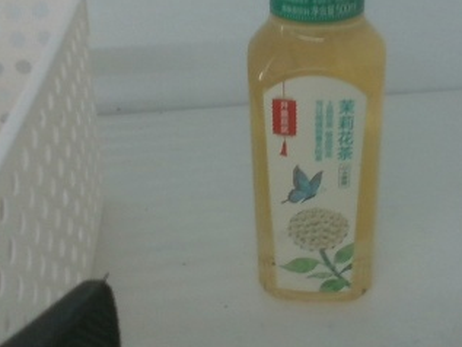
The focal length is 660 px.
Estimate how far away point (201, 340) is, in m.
0.323
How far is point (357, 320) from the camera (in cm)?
33.3
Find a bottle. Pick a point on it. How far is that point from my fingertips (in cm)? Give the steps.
Where the fingertips would meet: at (324, 316), depth ~ 11.9 cm
Bottle: at (316, 51), depth ~ 25.7 cm
Ahead = object depth - fingertip depth = 25.7 - 11.9 = 13.8 cm
Right of the fingertips ~ 0.2 cm
Down from the fingertips ~ -7.0 cm
Distance = sqrt(ahead**2 + right**2 + down**2) = sqrt(13.8**2 + 0.2**2 + (-7.0)**2) = 15.5 cm
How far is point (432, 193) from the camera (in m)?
0.426
